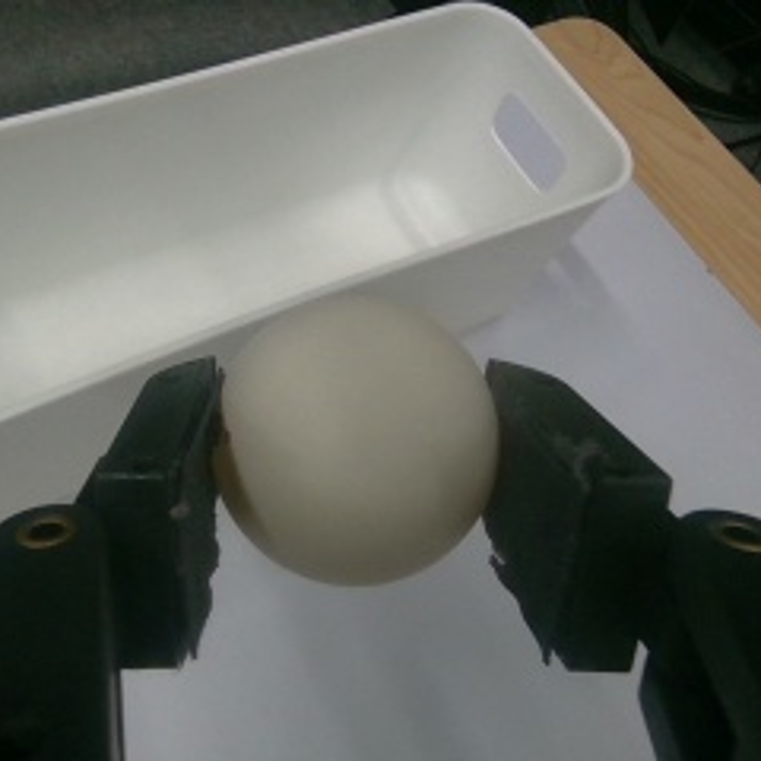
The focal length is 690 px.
To grasp the white ball at (353,464), the gripper must open about 0.036m.
In this photo, of the white bin at (55,248) and the white ball at (353,464), the one closer to the camera is the white ball.
